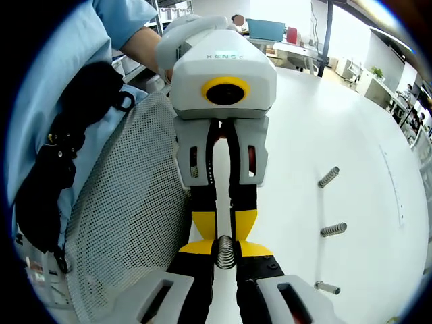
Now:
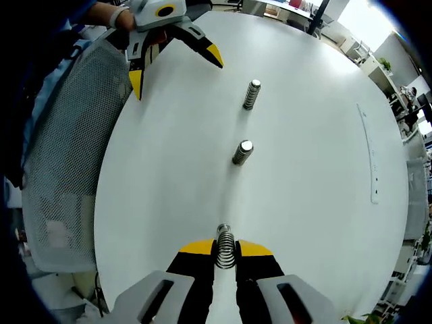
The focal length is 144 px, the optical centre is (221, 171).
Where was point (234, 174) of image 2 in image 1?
[321, 244]
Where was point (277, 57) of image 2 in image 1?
[321, 123]
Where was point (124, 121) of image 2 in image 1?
hidden
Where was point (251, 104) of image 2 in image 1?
[324, 183]
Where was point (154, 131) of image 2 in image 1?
hidden
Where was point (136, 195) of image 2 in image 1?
hidden
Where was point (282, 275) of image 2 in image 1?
on the gripper
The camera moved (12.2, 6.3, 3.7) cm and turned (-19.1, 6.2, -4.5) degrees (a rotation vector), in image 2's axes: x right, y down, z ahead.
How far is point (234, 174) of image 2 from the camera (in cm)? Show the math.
In image 1: (321, 244)
Lens distortion: too large to triangulate
Depth by eye ~ 18.8 cm
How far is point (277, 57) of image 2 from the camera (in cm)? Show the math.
In image 1: (321, 123)
Lens distortion: too large to triangulate
Depth by eye ~ 24.7 cm
